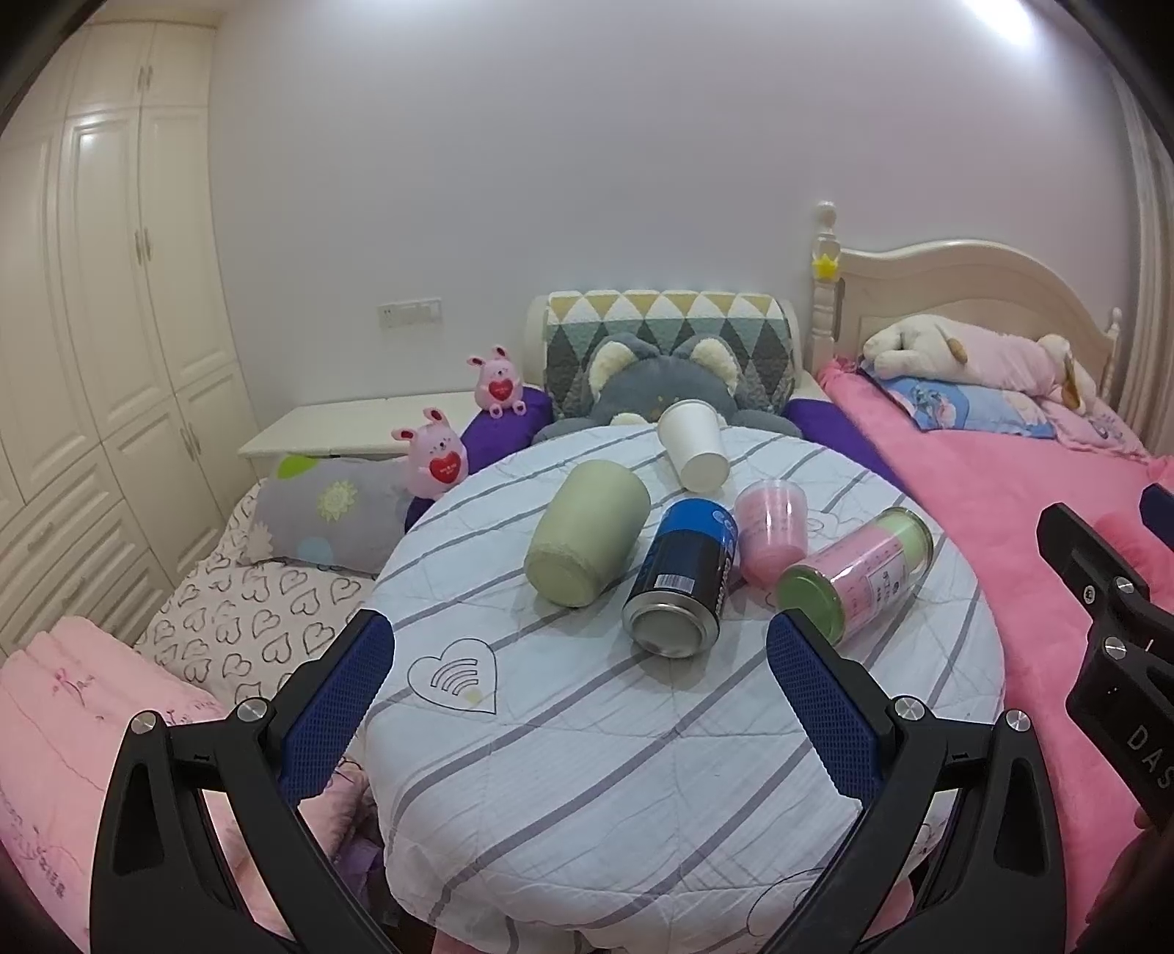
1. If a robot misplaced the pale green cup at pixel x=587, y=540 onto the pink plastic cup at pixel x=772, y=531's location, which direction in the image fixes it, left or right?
Left
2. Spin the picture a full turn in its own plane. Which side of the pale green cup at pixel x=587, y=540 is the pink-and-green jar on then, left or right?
Right
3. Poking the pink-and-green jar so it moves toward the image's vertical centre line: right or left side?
Right
